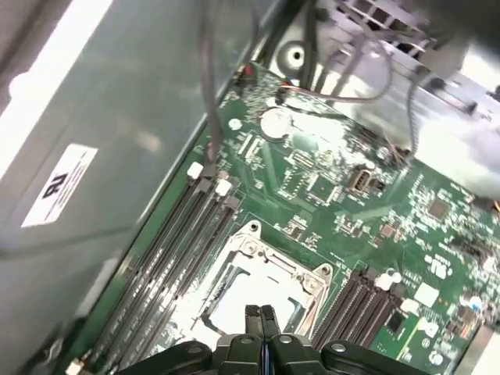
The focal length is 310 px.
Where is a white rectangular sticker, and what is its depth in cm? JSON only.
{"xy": [73, 163], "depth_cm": 10.0}
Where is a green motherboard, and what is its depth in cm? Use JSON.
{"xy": [333, 197], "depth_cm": 20.6}
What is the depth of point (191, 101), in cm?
16.5
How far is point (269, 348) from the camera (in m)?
0.115
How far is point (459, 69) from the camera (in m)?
0.126
